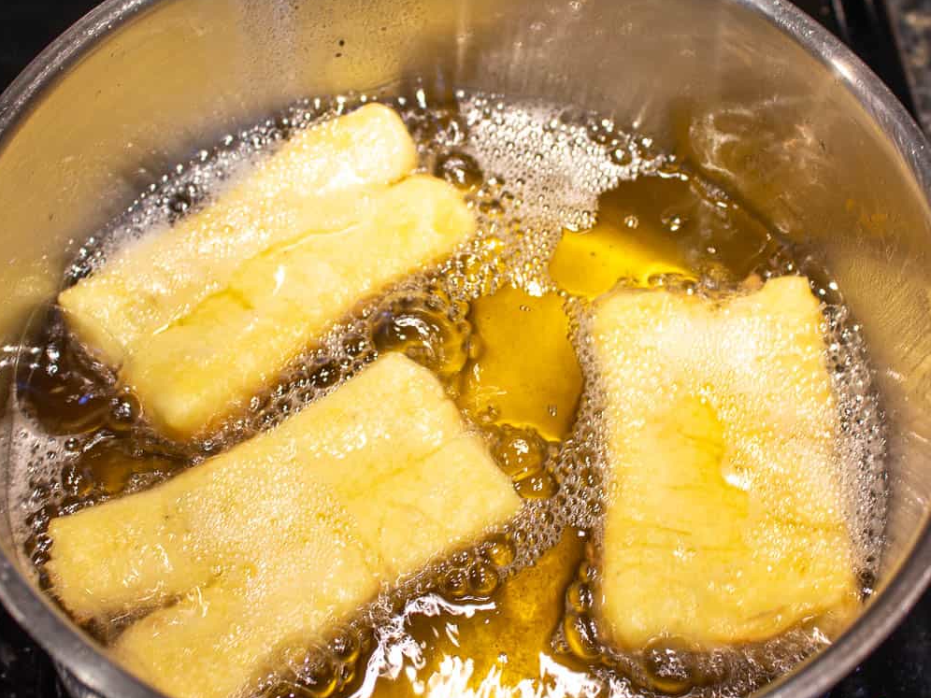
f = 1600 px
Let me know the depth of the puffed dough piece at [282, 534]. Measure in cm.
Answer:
~34.8 centimetres
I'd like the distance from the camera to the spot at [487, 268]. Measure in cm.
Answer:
~40.4 centimetres
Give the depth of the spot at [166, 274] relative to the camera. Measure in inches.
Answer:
~15.2 inches
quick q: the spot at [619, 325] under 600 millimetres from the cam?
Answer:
yes
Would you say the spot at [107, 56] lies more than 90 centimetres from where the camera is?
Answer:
no
